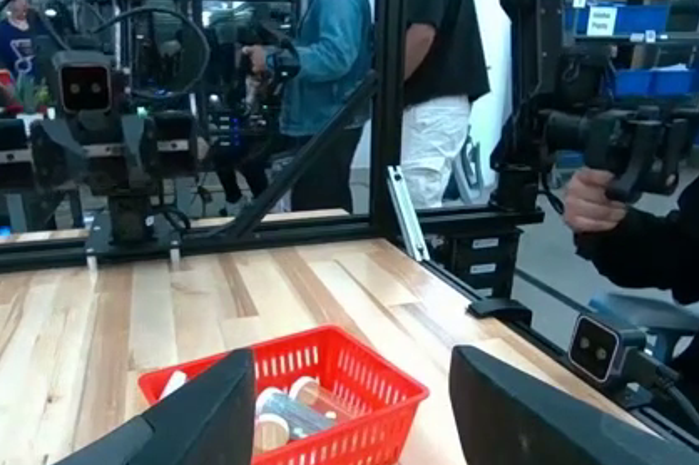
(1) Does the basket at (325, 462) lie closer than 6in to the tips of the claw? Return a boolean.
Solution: false
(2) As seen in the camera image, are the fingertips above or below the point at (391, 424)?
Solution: above
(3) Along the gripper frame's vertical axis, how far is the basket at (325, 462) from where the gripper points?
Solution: 5.9in down
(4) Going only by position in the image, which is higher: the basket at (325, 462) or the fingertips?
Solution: the fingertips
